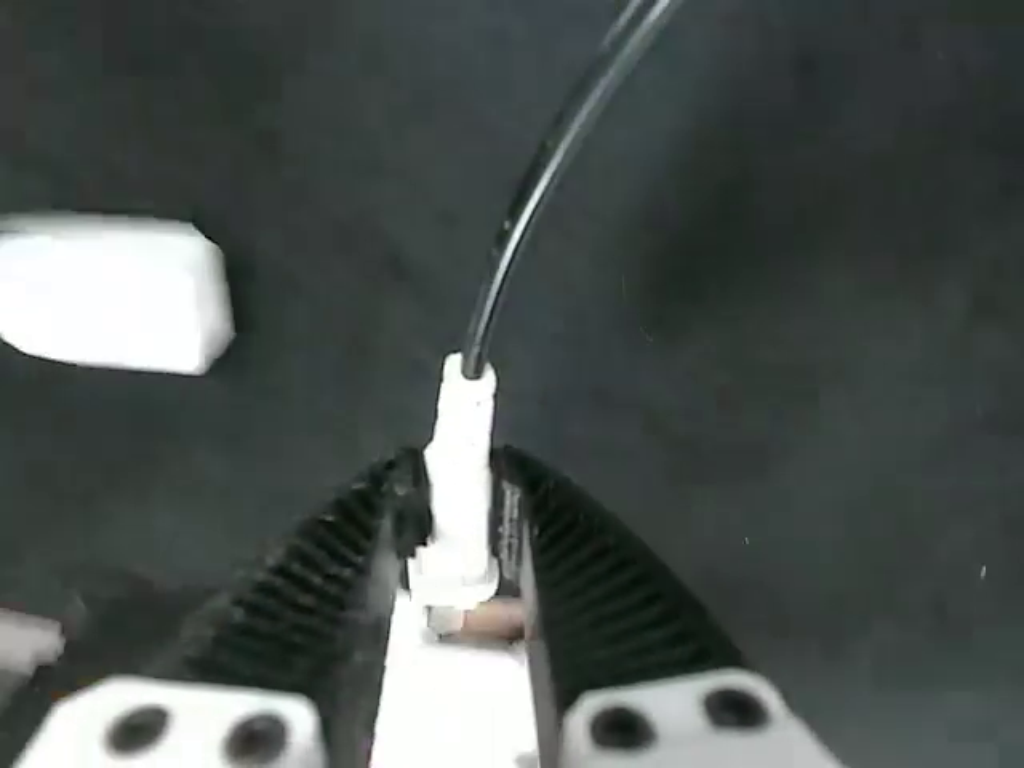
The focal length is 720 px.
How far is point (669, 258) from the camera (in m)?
0.17
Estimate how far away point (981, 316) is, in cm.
18.0
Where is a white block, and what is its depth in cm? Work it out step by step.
Position in the image: (104, 296)
Edge pixels: (112, 367), (119, 217)
Apparent size = √((119 − 112)² + (367 − 217)²) = 150 px
Actual size ≈ 3.7 cm
Depth = focal length × actual size / apparent size = 720 × 3.7 / 150 = 17.8 cm
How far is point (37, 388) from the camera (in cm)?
21.2
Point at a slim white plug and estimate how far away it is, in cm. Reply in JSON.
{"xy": [460, 423], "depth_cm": 12.5}
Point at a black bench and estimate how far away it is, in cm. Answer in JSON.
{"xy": [832, 320], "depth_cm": 18.3}
